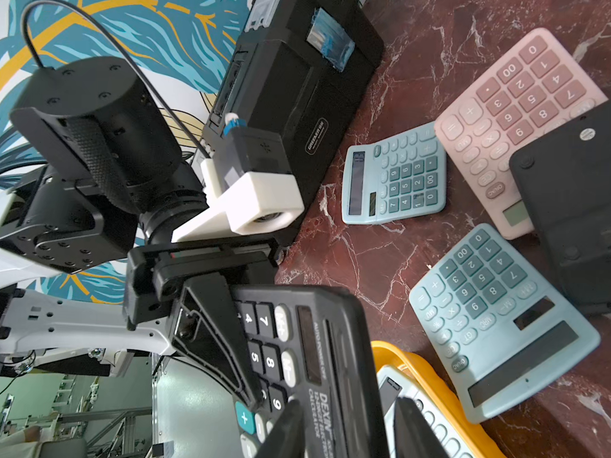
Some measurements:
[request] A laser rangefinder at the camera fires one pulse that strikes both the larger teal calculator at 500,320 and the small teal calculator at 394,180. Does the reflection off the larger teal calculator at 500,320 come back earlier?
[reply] yes
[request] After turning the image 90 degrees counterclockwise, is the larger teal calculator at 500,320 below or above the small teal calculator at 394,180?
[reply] above
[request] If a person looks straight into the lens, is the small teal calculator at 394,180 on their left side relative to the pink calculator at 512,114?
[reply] no
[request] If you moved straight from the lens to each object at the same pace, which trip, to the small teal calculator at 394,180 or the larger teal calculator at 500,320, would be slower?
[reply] the small teal calculator
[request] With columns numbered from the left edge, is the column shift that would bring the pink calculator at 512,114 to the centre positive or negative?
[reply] negative
